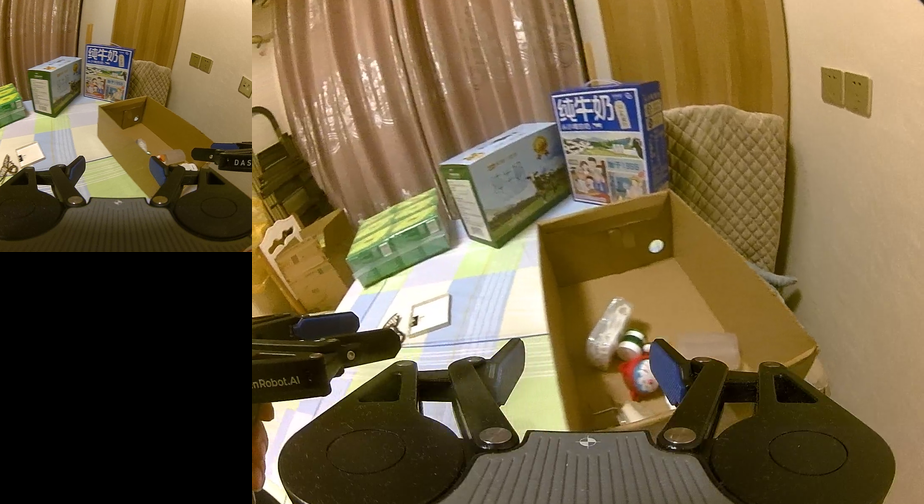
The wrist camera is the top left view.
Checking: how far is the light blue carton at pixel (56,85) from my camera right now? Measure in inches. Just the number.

19.9

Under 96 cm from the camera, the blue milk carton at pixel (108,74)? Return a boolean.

True

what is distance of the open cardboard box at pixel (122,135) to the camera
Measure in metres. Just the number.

0.370

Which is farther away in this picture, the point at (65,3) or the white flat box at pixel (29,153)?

point at (65,3)

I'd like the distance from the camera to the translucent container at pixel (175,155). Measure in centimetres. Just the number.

45.5

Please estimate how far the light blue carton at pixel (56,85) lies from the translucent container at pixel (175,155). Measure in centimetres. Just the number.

51.0

